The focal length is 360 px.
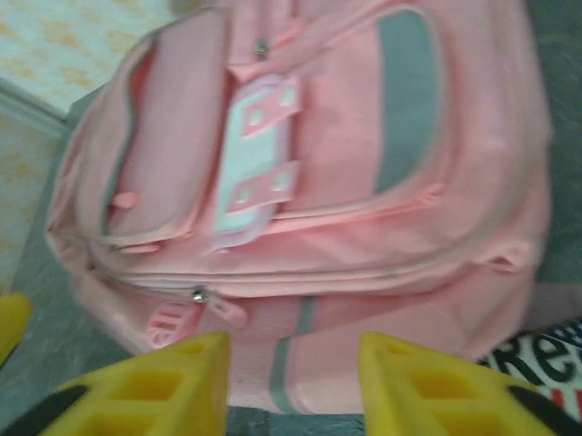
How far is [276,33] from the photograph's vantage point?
0.26m

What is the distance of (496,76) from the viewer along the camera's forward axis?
164 mm

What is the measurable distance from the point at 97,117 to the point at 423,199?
1.090 ft

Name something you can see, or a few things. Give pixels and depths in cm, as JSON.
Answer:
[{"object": "packet", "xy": [545, 363], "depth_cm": 14.9}]

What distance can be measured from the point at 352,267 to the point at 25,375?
491 mm

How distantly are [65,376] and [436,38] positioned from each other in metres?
0.48

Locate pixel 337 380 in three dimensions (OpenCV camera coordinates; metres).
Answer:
(0.020, 0.077, 0.164)

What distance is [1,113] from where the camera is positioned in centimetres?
64.9

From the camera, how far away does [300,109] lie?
0.22m

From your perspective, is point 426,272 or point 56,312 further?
point 56,312

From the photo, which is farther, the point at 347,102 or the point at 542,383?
the point at 347,102

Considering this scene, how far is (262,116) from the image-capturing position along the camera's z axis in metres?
0.24

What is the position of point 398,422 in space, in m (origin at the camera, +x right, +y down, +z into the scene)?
(0.018, 0.036, 0.062)

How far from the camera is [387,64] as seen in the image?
188 millimetres

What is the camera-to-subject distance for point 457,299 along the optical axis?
16.0 centimetres

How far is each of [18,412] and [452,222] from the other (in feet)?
1.77

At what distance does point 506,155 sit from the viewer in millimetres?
152

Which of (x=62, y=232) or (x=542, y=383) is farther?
(x=62, y=232)
